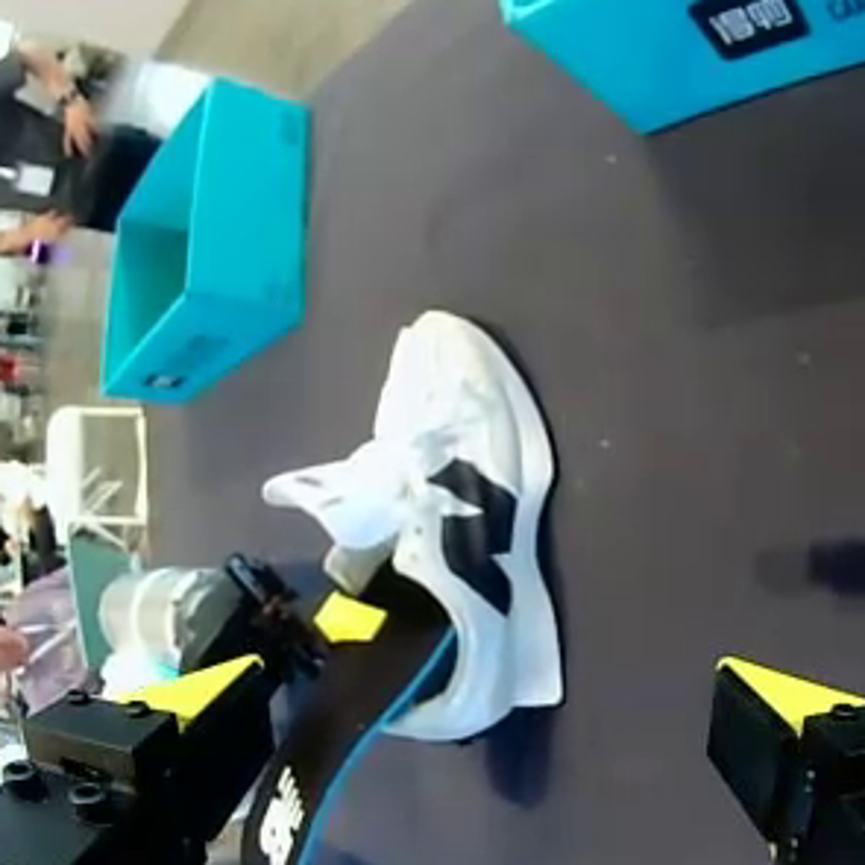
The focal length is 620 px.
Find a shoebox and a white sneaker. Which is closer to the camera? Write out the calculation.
Shoebox: pixel (212, 221), depth ≈ 55.4 cm
White sneaker: pixel (441, 494), depth ≈ 36.8 cm
Compare the depths: 36.8 < 55.4
Answer: white sneaker
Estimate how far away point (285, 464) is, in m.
0.64
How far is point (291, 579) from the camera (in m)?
0.62
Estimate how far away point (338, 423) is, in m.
0.57
